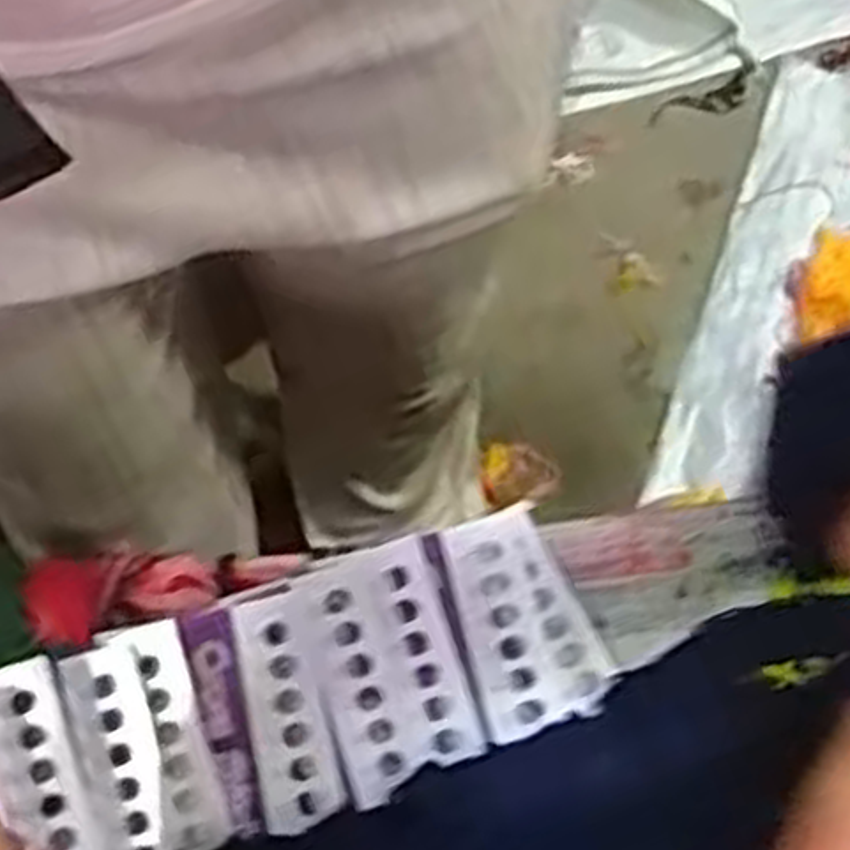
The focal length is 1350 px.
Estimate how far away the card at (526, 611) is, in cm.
55.5
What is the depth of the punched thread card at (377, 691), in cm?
53.3
